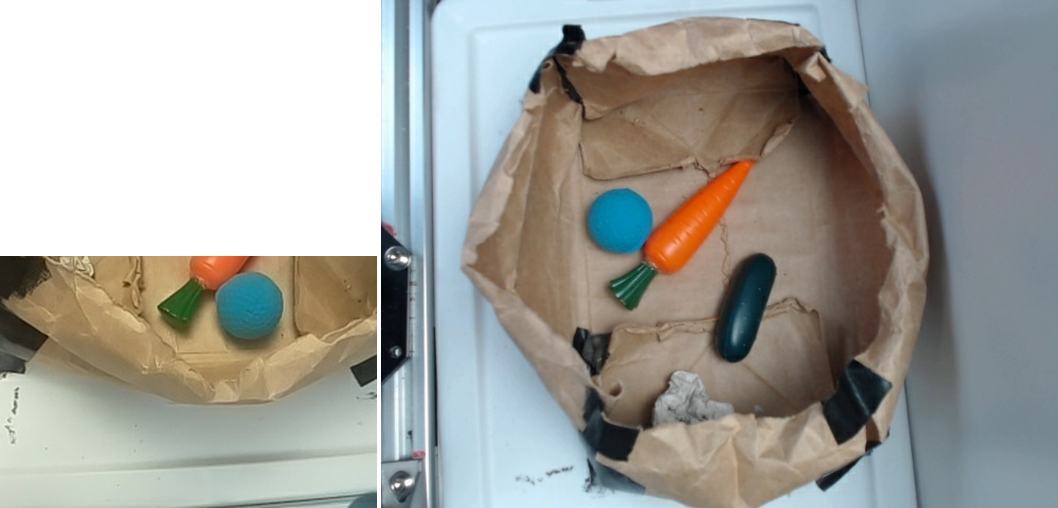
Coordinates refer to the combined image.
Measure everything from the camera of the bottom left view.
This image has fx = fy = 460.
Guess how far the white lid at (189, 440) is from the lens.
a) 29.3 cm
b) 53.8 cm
a
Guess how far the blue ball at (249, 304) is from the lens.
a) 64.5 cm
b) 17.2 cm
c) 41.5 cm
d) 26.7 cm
d
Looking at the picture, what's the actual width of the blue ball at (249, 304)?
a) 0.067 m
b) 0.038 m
b
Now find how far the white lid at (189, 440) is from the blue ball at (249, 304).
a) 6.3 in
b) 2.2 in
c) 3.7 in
c
